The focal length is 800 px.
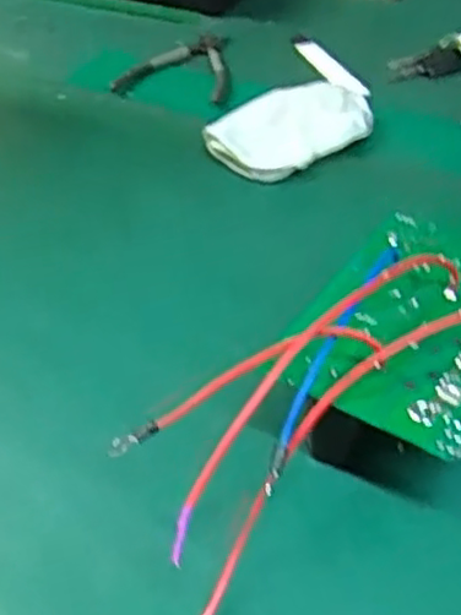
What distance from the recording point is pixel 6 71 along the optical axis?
82.6cm

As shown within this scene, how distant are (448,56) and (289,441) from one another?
50.8 centimetres

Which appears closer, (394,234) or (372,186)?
(394,234)

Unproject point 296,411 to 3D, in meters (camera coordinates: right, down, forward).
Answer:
(0.033, 0.053, 0.401)

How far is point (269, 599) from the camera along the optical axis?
388 mm

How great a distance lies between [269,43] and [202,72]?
87mm

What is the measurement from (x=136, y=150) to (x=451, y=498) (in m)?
0.421

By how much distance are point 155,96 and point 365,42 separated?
0.891ft

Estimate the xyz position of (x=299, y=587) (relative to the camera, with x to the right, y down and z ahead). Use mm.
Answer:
(35, 141, 391)

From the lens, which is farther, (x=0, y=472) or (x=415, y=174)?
(x=415, y=174)

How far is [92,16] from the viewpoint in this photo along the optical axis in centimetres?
89.3

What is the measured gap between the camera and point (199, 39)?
0.836m

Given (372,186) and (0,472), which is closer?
(0,472)

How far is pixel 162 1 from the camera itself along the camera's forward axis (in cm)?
90.9

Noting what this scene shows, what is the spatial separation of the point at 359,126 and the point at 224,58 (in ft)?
0.702

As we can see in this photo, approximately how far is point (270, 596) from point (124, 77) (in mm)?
541

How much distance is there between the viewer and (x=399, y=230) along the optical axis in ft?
1.646

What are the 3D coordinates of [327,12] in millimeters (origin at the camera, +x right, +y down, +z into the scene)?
(107, -324, 925)

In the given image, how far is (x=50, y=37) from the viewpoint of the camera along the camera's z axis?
86.2 cm

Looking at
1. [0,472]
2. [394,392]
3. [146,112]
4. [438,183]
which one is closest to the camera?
[394,392]

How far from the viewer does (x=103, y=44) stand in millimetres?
838

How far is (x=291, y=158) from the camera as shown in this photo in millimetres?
657

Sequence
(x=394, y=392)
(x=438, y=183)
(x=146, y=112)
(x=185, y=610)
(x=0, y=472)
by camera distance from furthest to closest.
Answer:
(x=146, y=112), (x=438, y=183), (x=0, y=472), (x=394, y=392), (x=185, y=610)
